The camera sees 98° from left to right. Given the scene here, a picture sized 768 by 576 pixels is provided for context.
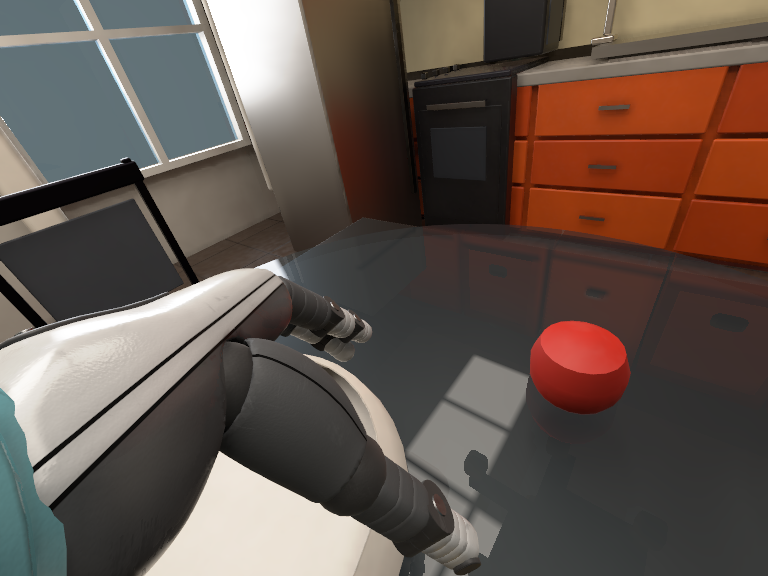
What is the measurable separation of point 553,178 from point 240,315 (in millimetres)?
2104

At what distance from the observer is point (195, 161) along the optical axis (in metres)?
2.530

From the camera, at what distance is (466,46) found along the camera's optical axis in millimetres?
2164

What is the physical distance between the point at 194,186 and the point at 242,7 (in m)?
1.455

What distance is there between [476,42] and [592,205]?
1.270 metres

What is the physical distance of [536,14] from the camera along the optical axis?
162.8 cm

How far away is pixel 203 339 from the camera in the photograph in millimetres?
73

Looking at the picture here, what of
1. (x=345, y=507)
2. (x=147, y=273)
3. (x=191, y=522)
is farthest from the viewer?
(x=147, y=273)

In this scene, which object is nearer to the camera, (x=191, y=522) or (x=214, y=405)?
(x=214, y=405)

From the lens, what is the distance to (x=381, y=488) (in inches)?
3.79

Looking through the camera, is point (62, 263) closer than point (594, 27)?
Yes

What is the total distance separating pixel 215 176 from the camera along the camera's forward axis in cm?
275.3

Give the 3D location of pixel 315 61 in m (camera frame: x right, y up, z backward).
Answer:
(-0.305, 1.007, -1.490)

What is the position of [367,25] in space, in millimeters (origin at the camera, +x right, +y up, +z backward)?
(-82, 1299, -1659)

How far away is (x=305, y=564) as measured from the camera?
0.270m

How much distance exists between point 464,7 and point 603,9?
78.1cm

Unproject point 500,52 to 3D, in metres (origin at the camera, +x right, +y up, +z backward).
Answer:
(0.626, 1.266, -1.802)

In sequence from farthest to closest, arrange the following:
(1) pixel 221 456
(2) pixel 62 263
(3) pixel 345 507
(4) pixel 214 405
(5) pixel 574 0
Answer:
(5) pixel 574 0, (2) pixel 62 263, (1) pixel 221 456, (3) pixel 345 507, (4) pixel 214 405

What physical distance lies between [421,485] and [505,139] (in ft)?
6.640

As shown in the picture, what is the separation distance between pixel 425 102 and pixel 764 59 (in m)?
1.396

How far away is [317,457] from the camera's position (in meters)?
0.083

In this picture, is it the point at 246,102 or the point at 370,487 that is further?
the point at 246,102

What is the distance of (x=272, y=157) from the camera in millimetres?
2051
